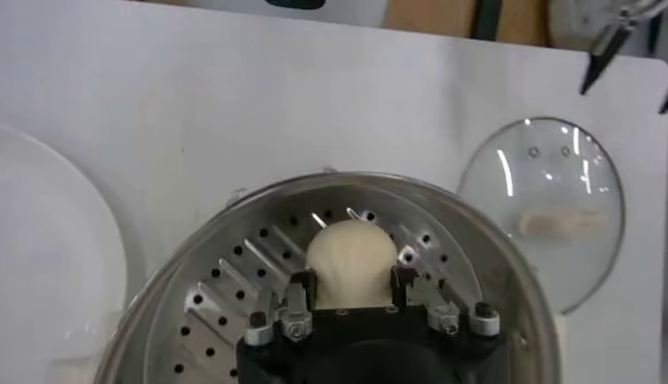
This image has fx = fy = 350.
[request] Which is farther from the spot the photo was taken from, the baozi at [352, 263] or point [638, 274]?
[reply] point [638, 274]
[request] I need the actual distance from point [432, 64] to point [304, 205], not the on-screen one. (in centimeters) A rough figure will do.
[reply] ~29 cm
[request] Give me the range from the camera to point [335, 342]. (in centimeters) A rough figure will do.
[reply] ~14 cm
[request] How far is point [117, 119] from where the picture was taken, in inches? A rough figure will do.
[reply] ~14 in
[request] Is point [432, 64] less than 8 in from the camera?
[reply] no
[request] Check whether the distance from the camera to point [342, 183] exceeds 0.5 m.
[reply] no
